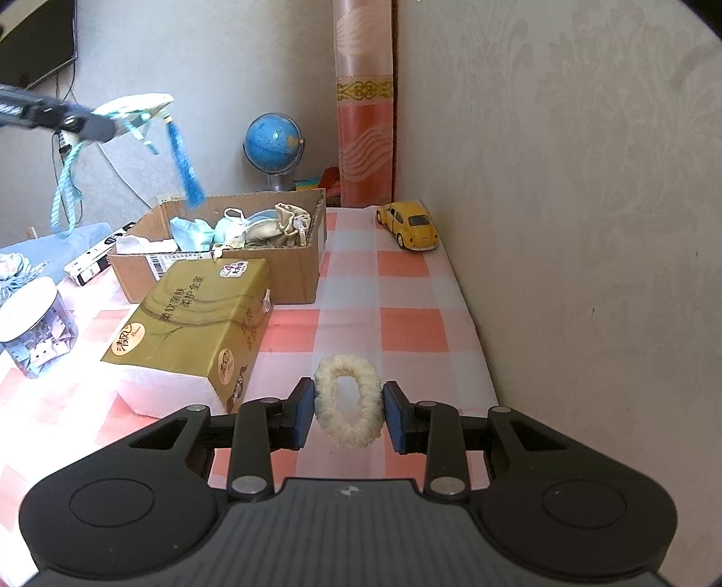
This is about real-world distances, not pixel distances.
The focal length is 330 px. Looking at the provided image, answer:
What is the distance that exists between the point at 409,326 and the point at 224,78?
4.029 ft

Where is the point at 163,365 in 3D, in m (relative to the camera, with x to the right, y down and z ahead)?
(-0.114, 0.035, 0.180)

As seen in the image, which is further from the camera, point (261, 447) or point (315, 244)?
point (315, 244)

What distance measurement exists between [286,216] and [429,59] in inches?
14.01

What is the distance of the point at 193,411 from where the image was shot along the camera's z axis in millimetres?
86

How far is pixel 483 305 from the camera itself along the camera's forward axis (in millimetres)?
278

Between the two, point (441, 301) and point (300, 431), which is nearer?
point (300, 431)

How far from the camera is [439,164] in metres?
0.41

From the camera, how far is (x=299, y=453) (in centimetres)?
19.8

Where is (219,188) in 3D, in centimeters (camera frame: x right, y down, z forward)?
(-54.3, -49.4, 125.9)

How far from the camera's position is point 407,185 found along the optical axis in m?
0.68

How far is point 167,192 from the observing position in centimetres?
125.3

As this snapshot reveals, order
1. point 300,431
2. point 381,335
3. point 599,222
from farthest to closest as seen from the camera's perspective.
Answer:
point 381,335 → point 599,222 → point 300,431

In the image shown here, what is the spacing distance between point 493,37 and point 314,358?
0.999 feet

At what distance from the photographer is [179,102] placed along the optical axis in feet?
3.32

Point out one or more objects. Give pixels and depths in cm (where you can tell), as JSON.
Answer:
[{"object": "cream fluffy scrunchie", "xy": [348, 407]}, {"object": "cardboard box", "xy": [226, 258], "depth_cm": 28.2}, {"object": "gold tissue pack", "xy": [194, 316], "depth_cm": 21.4}, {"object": "checked tablecloth", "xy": [406, 321], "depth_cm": 29.6}, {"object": "globe", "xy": [273, 145], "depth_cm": 98.0}, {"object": "clear jar", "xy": [34, 334]}]

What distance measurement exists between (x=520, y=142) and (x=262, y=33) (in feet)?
3.92

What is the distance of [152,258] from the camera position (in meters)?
0.28
